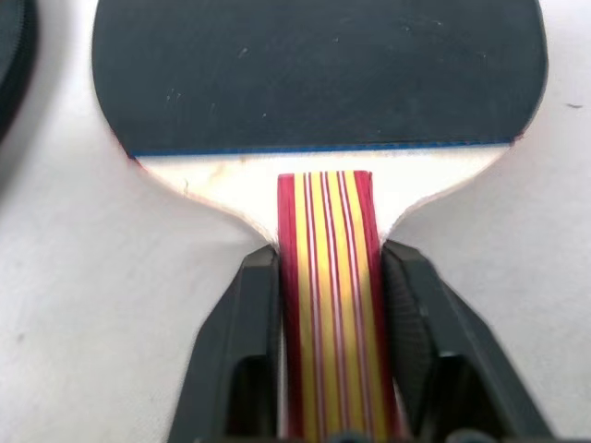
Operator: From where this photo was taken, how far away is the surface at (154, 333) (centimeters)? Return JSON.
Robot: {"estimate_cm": 10.5}
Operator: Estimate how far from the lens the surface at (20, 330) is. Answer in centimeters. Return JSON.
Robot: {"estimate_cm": 10.6}
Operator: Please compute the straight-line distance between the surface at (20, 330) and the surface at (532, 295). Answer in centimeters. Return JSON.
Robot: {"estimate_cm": 15.2}
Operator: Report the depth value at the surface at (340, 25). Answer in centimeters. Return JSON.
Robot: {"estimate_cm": 11.6}
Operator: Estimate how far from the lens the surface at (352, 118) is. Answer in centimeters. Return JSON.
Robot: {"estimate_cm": 10.8}
